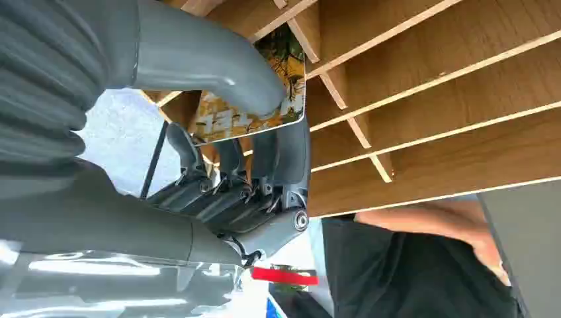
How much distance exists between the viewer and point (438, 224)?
2.017 ft

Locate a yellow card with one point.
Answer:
[249, 124]

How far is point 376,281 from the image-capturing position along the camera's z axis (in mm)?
628

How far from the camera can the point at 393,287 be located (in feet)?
2.02

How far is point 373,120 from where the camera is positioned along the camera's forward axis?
0.20 meters

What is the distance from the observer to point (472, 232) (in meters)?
0.60

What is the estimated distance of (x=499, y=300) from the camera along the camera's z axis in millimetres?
589

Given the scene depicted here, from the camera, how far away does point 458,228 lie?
61.0 cm

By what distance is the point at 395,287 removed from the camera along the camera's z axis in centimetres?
61.6
